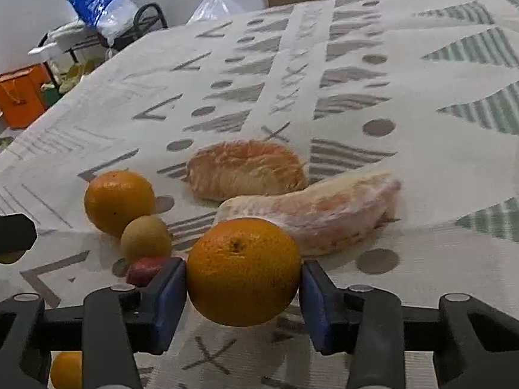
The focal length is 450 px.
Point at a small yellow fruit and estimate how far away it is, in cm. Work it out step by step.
Position in the image: (144, 237)
Edges: (120, 242), (169, 233)
Span in pixels = sqrt((169 - 120)^2 + (242 - 233)^2) = 50 px
Physical span ≈ 2.4 cm
Depth = focal length * physical span / span in pixels = 450 * 2.4 / 50 = 21.6 cm
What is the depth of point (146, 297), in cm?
10.2
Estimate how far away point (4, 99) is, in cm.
231.2
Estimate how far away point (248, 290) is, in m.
0.123
